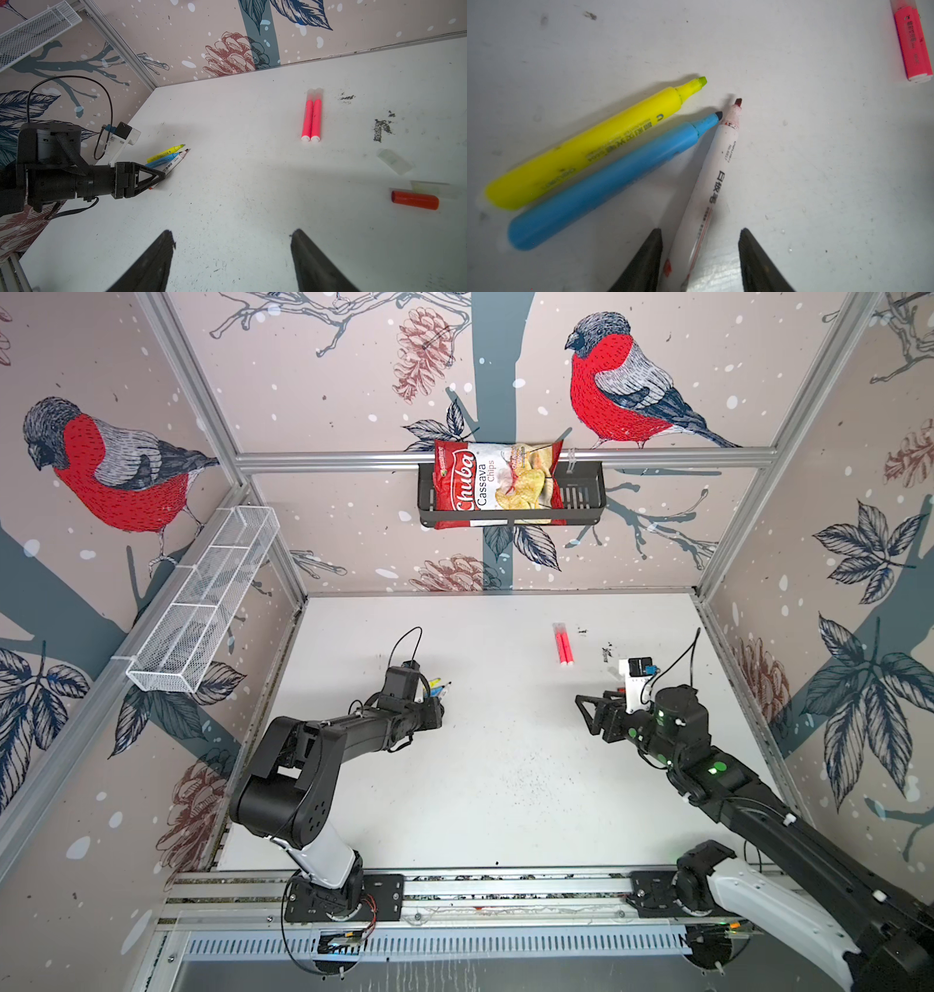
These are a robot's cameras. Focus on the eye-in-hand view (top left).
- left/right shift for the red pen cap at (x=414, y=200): Right: 9.1 inches
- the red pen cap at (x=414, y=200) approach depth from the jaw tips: 3.6 inches
